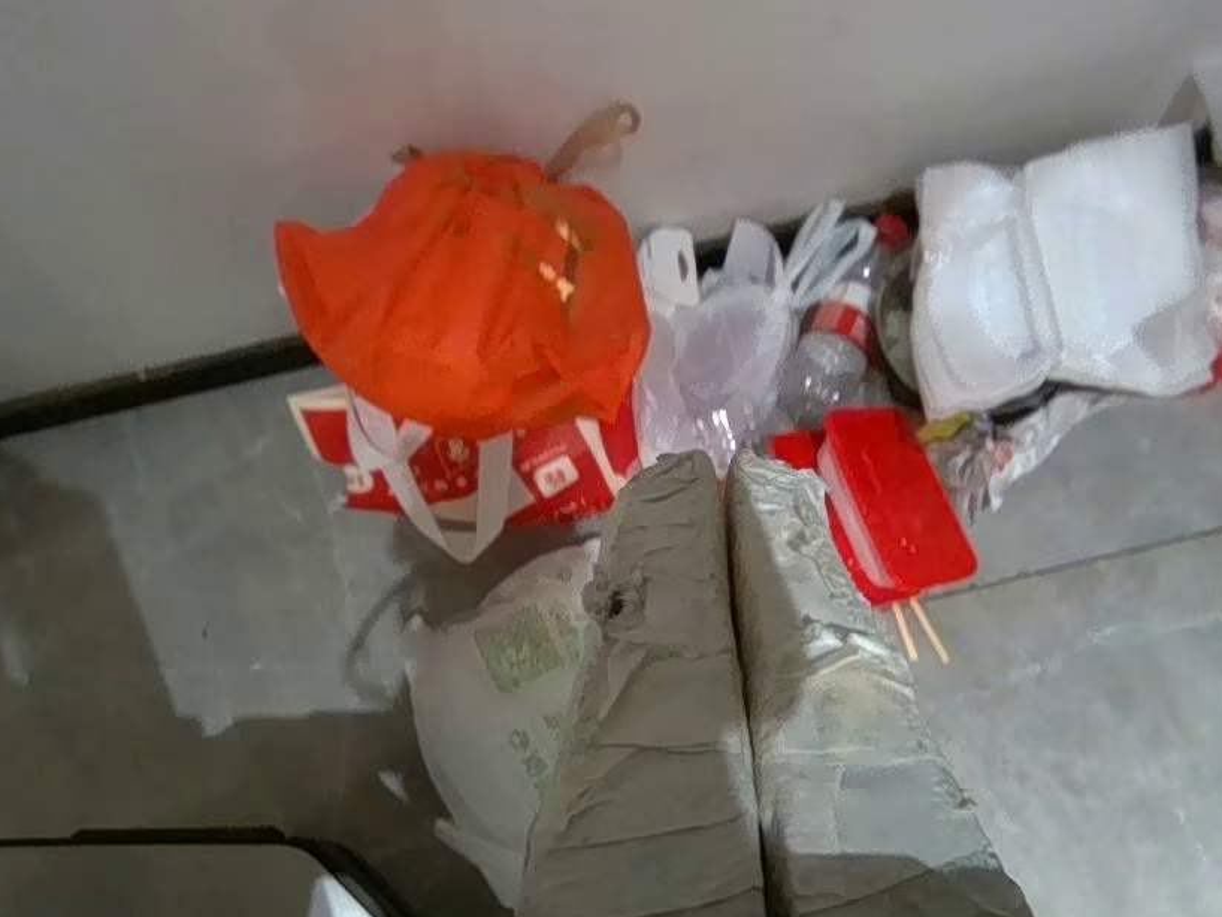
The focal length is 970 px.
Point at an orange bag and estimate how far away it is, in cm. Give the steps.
Position in the image: (469, 300)
Endpoints: (292, 309), (635, 259)
Size in pixels = √((635 - 292)² + (309 - 259)²) = 347 px
Physical size ≈ 23.2 cm
Distance from the camera = focal length × physical size / size in pixels = 970 × 23.2 / 347 = 64.9 cm
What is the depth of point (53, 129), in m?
0.61
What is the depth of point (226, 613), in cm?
86.9
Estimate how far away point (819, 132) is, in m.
0.79
